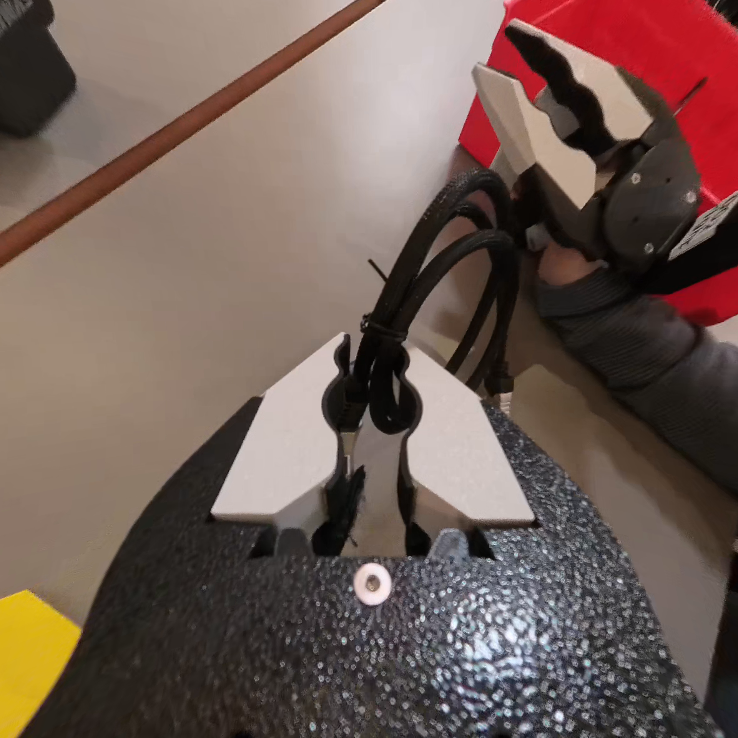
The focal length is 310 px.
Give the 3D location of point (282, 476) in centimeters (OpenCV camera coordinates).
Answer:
(-2.0, 2.5, 7.1)

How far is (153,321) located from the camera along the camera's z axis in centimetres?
21.6

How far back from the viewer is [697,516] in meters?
0.267

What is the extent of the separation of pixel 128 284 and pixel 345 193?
188 mm

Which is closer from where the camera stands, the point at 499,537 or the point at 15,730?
the point at 499,537

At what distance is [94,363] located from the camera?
0.663 ft

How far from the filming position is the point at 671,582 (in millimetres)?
246

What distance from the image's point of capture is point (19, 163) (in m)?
0.224

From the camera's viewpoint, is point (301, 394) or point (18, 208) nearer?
point (301, 394)

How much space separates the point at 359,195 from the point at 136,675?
0.311 m

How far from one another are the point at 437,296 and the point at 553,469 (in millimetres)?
216

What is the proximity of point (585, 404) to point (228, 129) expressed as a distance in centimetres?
39.3

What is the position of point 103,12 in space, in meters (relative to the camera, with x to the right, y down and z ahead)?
(-0.232, -0.312, 0.271)

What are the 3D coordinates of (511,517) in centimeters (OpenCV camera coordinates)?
(2.9, 3.0, 6.4)

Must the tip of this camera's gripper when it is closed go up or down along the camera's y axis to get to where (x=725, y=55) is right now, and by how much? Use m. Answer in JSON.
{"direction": "up", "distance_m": 0.276}

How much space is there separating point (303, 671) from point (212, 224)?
0.917ft

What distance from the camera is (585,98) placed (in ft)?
0.599

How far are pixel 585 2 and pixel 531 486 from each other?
48.2 centimetres

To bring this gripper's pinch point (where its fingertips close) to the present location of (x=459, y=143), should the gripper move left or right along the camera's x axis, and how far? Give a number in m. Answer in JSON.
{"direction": "right", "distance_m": 0.094}

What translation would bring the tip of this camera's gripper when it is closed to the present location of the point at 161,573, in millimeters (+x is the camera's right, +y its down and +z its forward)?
(-37, 51, -98)

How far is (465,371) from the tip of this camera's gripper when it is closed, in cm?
13.3

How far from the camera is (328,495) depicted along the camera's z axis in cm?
7.0

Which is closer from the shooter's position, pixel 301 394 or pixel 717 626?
pixel 301 394

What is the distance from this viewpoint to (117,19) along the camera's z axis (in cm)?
27.2

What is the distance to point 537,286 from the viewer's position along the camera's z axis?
25.7cm

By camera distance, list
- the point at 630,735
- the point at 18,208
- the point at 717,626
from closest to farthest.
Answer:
the point at 630,735 < the point at 18,208 < the point at 717,626

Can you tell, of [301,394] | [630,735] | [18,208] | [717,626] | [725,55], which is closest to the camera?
[630,735]
